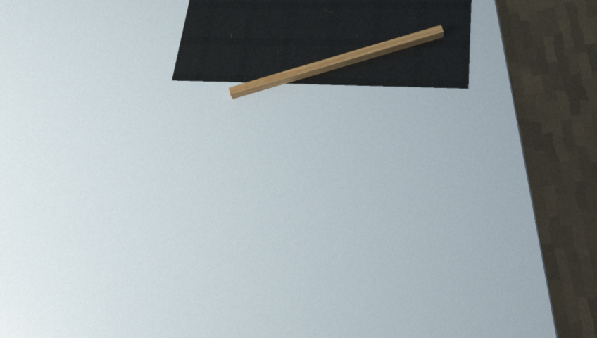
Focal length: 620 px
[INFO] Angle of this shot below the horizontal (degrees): 66°
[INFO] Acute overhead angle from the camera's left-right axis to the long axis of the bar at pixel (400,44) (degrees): 13°
